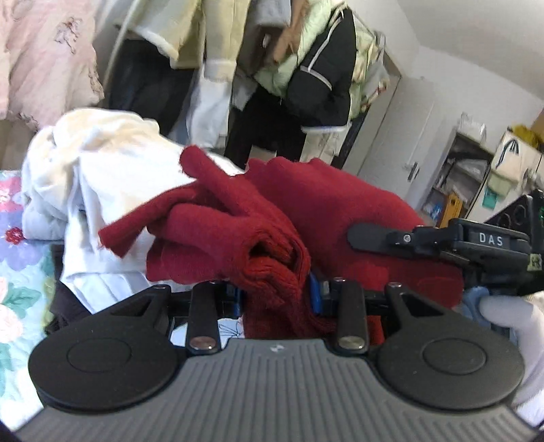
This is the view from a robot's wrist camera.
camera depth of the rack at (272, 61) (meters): 0.848
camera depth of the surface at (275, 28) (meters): 0.792
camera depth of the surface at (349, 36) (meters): 0.956
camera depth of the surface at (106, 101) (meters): 0.681
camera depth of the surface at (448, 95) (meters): 2.018
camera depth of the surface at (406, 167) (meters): 2.410
